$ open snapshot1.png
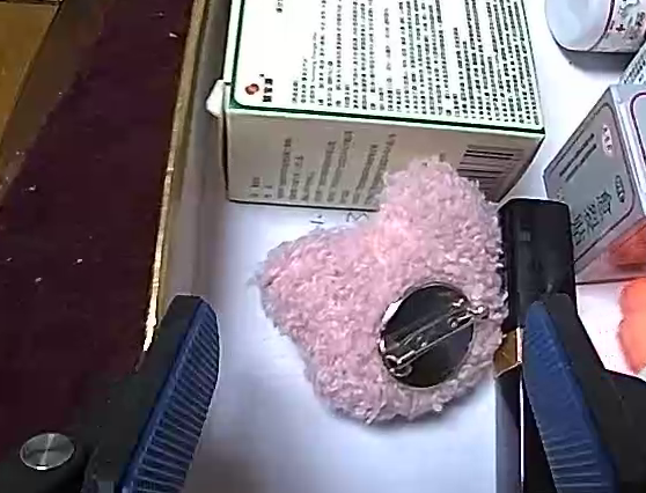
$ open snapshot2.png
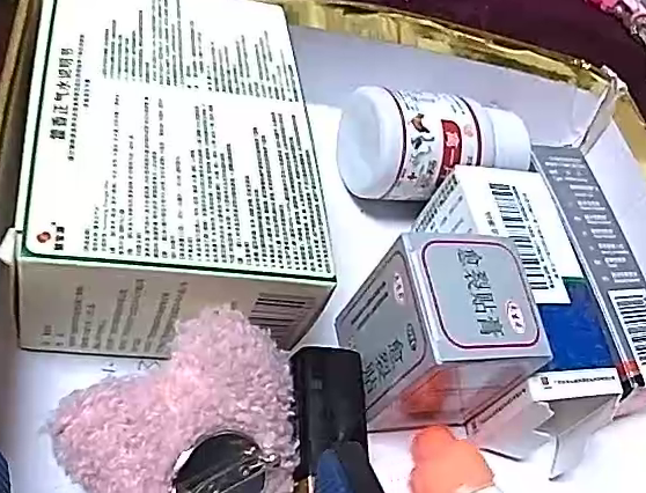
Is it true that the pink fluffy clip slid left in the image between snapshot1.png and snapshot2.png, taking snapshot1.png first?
yes
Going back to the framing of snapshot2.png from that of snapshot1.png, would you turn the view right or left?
right
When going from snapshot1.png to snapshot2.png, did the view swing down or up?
up
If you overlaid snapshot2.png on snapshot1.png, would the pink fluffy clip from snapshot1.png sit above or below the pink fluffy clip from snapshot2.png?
above
